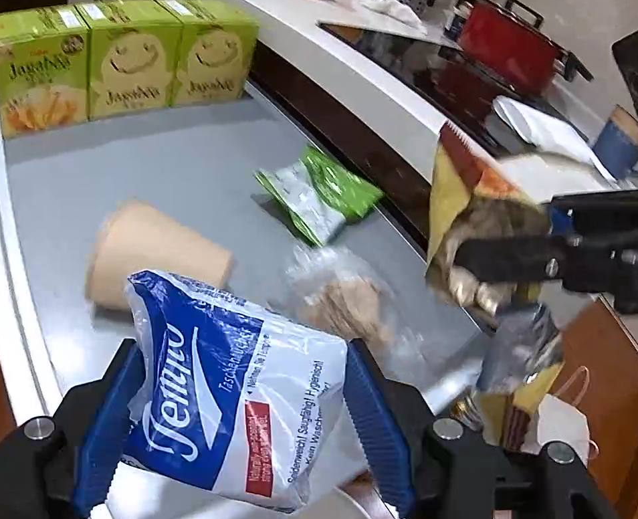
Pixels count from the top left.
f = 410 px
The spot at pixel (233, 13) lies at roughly 42.7 cm from the camera.
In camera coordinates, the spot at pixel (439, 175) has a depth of 16.1 cm.
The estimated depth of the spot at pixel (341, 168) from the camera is 43.0 cm.
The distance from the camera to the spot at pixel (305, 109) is 47.8 cm.
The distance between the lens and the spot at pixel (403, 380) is 30.9 cm.
